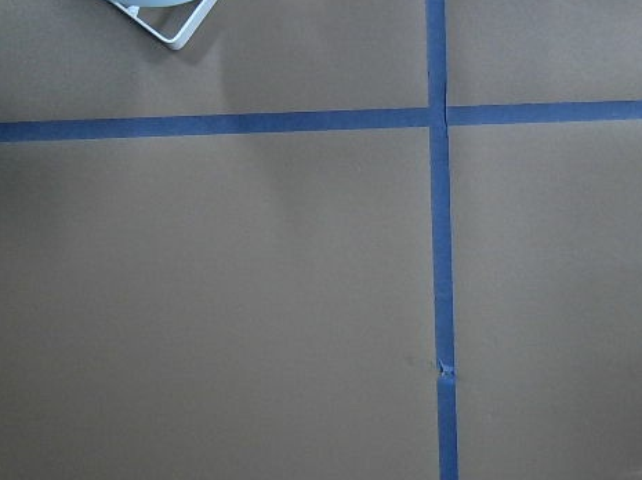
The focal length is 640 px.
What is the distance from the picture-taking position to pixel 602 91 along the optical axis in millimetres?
336

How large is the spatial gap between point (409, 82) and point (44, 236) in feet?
0.668

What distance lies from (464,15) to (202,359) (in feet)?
0.735

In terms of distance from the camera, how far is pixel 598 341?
1.112ft

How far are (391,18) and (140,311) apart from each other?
0.199 m

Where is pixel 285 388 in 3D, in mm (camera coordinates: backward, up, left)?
(-336, -78, 19)

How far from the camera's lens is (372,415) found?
13.28 inches

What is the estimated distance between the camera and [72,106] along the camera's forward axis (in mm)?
331

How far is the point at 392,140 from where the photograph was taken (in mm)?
335

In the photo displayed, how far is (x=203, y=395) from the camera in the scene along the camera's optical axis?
335 mm

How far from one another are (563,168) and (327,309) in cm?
14.4

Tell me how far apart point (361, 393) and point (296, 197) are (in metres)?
0.109

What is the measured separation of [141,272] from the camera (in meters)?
0.333

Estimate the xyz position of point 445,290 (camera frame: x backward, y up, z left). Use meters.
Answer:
(-0.337, -0.027, -0.065)

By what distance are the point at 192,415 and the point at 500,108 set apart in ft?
0.746

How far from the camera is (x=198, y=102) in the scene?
0.332m

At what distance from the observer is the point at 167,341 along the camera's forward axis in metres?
0.334

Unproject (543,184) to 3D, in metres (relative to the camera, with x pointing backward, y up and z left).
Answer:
(-0.337, 0.029, -0.116)
